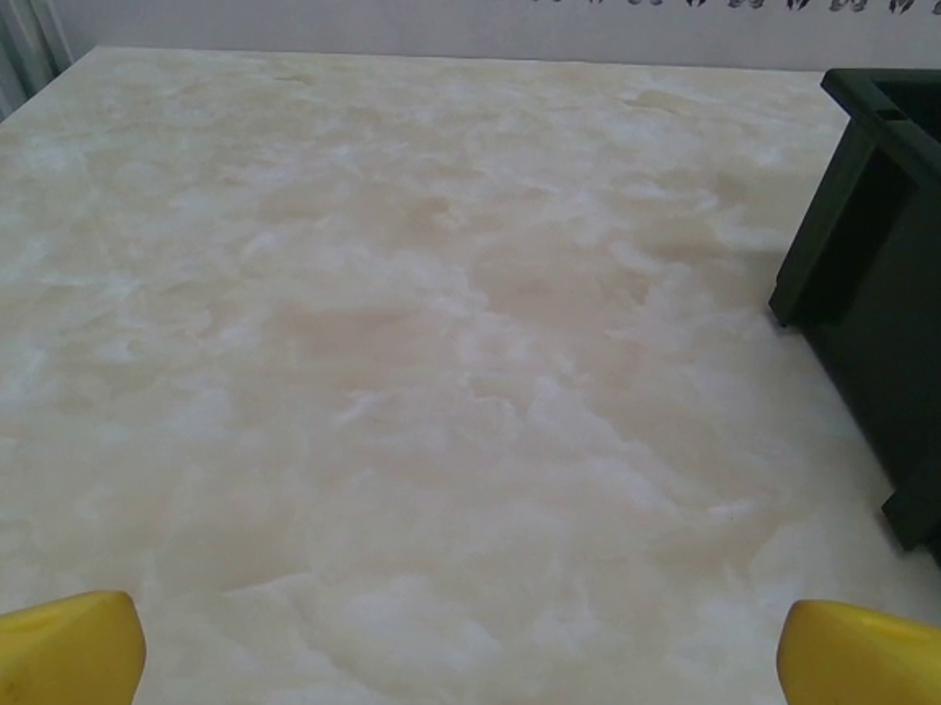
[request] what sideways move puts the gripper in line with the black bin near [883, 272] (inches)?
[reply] right: 4.8 inches
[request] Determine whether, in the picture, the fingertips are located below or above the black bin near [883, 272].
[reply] below
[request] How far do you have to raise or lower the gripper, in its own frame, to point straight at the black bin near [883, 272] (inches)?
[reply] up: 0.9 inches
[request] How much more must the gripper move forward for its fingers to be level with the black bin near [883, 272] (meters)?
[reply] 0.112 meters
